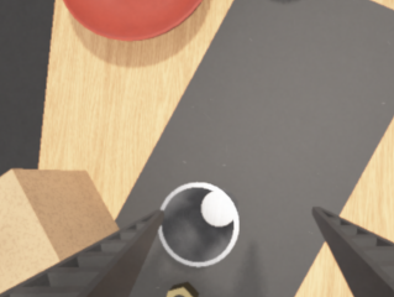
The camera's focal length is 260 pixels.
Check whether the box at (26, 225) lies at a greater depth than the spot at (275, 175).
Nope.
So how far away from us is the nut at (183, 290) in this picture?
28.7 cm.
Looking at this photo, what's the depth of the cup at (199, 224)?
28.0 cm.
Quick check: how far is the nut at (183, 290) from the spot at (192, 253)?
9.5 cm.
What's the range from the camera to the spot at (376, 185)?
25.8 cm.
